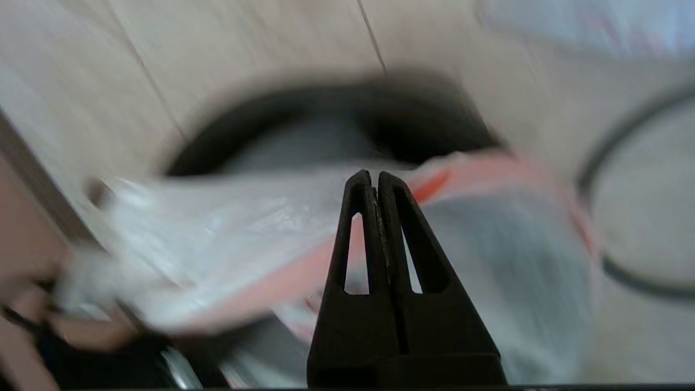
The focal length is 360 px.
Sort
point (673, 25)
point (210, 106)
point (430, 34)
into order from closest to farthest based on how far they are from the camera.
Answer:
point (673, 25), point (430, 34), point (210, 106)

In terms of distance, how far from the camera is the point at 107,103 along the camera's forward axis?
537 millimetres

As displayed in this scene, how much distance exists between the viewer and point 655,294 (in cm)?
44.6

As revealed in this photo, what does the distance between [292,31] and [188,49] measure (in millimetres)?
150

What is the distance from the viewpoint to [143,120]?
0.534 metres

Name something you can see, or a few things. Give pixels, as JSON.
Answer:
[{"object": "bin", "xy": [424, 124]}]

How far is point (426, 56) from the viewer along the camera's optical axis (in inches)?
16.02

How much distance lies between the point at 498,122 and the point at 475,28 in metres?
0.108

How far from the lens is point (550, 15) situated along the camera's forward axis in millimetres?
310

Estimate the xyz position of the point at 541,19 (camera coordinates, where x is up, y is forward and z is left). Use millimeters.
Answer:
(158, 317, -174)

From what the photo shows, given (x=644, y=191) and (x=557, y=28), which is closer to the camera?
(x=557, y=28)

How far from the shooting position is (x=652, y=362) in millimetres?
482

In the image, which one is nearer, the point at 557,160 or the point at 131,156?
the point at 557,160

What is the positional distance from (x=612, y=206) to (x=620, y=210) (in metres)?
0.011

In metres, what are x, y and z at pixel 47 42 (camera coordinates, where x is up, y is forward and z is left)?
(0.223, 0.519, 0.437)

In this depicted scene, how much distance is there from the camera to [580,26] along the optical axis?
0.297 meters

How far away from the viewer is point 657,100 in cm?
36.7

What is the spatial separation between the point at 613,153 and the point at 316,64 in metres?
0.359
